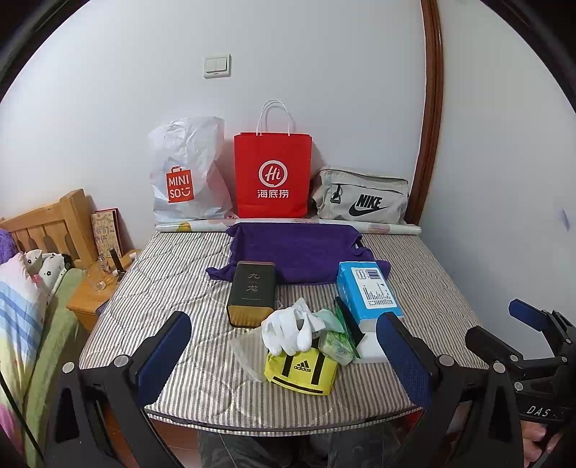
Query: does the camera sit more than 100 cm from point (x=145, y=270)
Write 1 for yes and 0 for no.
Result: 0
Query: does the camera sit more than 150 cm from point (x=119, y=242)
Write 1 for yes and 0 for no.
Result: 0
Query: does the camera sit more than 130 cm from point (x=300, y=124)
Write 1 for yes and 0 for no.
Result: 0
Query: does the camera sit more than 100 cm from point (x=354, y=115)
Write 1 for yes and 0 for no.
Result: 0
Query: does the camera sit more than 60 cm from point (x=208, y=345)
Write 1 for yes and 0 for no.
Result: 0
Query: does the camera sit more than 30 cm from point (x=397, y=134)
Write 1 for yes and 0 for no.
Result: 1
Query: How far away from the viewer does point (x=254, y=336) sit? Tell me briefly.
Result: From the viewpoint of this photo, point (x=254, y=336) is 35.8 cm away.
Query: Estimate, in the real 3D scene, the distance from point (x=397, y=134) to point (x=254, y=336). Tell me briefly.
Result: Point (x=397, y=134) and point (x=254, y=336) are 83.4 cm apart.
